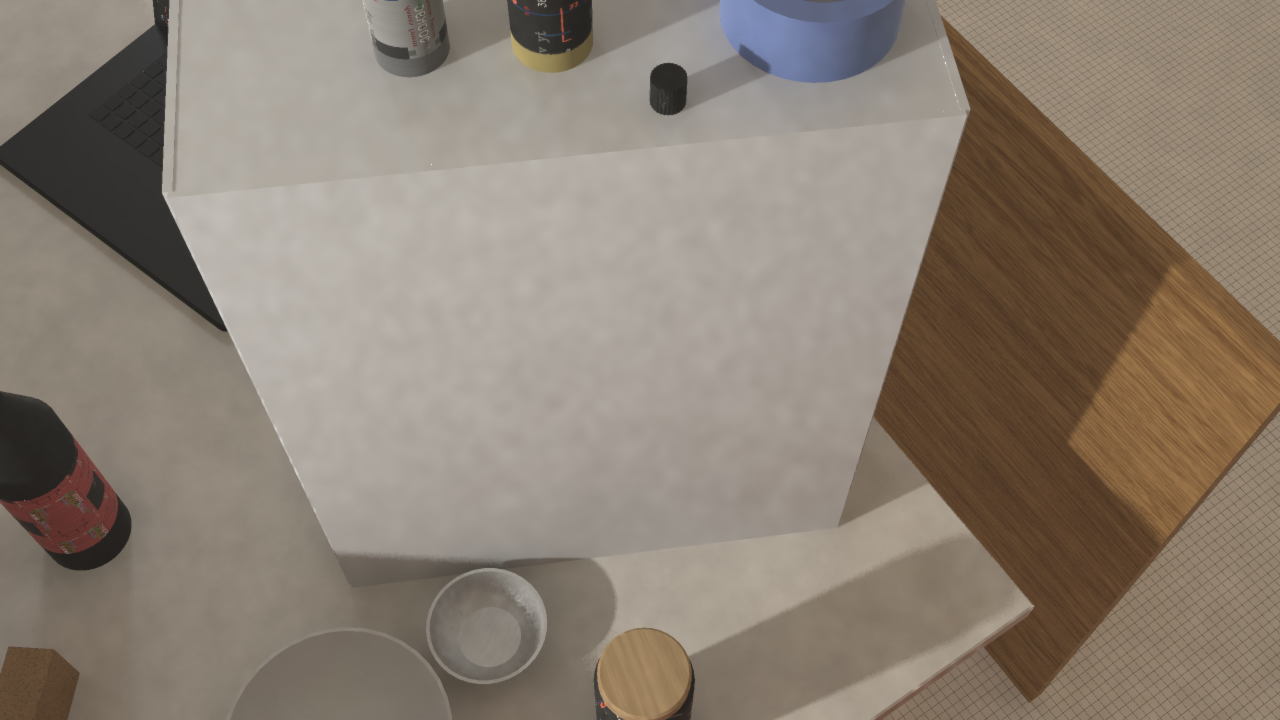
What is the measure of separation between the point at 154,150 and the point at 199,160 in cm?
76.9

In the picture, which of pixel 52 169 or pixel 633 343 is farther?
pixel 52 169

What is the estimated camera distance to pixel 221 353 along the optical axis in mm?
1379

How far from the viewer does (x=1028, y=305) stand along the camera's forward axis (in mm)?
1364

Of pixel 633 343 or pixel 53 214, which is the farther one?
pixel 53 214

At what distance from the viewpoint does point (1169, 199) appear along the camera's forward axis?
7.318 feet

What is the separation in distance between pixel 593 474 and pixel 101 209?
25.62 inches

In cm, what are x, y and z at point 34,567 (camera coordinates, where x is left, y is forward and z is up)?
(53.9, 126.8, -18.5)

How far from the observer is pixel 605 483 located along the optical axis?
3.750 feet

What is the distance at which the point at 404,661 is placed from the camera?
1.185m

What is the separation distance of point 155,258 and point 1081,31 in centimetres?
163.6

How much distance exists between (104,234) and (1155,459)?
1.042 metres

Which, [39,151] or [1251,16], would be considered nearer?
[39,151]

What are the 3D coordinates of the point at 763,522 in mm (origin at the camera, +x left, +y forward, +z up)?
(-109, 1257, -143)

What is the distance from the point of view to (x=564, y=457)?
3.584 feet

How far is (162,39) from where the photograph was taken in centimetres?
156.2

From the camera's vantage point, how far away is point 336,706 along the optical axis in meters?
1.203
